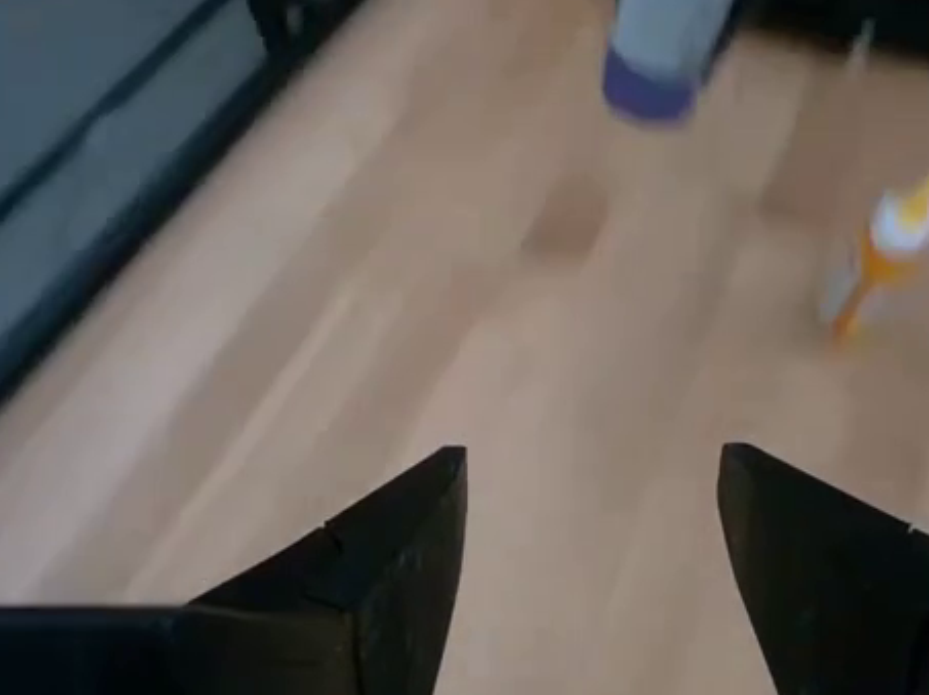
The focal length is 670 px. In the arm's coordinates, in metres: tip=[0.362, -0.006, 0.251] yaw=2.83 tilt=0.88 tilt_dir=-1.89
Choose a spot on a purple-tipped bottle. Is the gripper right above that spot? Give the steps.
Purple-tipped bottle: pixel (667, 17)
Spot straight below the gripper: (563, 663)
Offset right in the image ~ 0.032 m
Offset up in the image ~ 0.166 m
Image right, in the arm's axes = (cos(yaw), sin(yaw)) = (cos(2.83), sin(2.83)) = (-0.952, 0.307)
Image up, in the arm's axes = (-sin(yaw), cos(yaw)) = (-0.307, -0.952)
Move = offset right * image right + offset up * image up = 0.032 * (-0.952, 0.307) + 0.166 * (-0.307, -0.952) = (-0.081, -0.148) m
Goal = tip + move = (0.362, -0.006) + (-0.081, -0.148) = (0.281, -0.154) m
Length of the move = sqrt((-0.081)**2 + (-0.148)**2) = 0.169 m
Lined up (within 0.02 m)? 0.169 >= 0.02, so no
